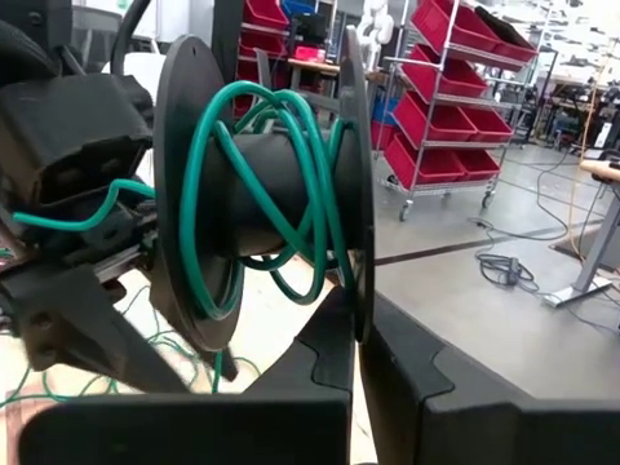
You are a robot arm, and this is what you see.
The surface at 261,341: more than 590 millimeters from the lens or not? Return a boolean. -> false
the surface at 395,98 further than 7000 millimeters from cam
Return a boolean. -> false
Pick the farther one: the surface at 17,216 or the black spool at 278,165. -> surface at 17,216
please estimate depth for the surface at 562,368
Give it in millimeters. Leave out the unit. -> 1738
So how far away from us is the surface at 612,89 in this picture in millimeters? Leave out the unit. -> 4750
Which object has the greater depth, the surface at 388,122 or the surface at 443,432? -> surface at 388,122
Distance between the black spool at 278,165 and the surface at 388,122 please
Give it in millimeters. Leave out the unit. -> 3434
